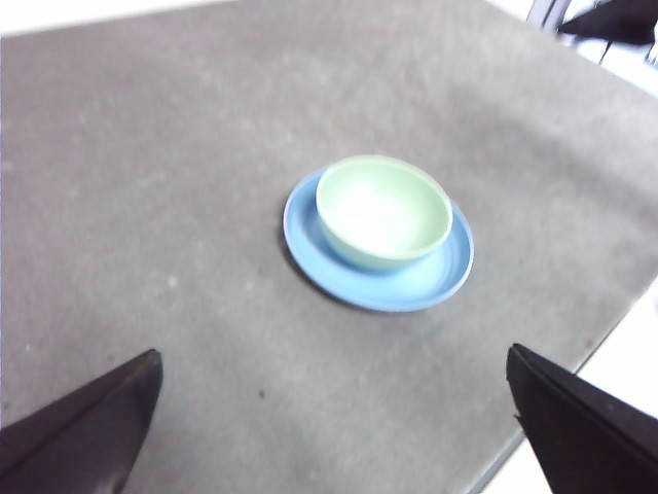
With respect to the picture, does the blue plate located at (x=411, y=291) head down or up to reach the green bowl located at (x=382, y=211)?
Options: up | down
up
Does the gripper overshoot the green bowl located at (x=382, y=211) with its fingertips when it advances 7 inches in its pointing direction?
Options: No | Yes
No
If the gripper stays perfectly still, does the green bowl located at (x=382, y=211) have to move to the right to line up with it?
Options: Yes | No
No
